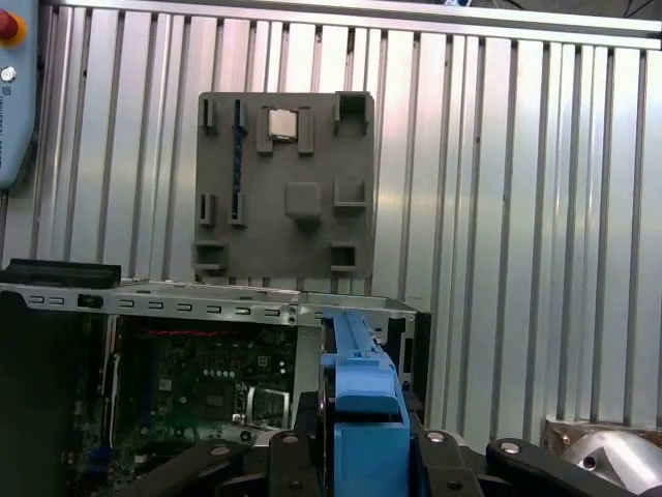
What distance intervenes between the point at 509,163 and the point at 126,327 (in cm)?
46.4

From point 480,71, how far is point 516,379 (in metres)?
0.374

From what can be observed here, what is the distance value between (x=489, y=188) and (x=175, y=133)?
38.3 cm

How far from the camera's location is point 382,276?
48.6 centimetres

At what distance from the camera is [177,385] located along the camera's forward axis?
18.09 inches

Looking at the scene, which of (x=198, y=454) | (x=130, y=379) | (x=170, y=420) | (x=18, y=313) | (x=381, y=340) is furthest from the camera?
(x=170, y=420)

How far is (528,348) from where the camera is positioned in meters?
0.485

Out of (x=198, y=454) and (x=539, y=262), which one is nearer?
(x=198, y=454)

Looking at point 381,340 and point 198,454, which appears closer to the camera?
point 198,454

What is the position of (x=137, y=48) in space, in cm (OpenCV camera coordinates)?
(-23.2, -24.8, 49.2)

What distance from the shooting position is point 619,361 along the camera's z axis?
0.485m

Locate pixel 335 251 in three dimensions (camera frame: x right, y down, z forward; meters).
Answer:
(0.008, -0.002, 0.467)

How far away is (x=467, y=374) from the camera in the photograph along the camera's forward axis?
0.483 m

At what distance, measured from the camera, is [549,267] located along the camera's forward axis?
488 mm

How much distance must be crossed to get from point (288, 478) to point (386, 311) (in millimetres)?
224

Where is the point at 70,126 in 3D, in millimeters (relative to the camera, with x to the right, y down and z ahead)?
(-310, -152, 488)

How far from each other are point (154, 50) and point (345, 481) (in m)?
0.538

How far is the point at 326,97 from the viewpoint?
48.3 centimetres

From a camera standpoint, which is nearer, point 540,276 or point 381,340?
point 381,340

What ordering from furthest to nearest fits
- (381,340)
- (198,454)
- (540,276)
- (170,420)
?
(540,276), (170,420), (381,340), (198,454)

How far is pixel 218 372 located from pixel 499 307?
1.092 ft

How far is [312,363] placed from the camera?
0.323 meters

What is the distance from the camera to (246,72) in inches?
19.43
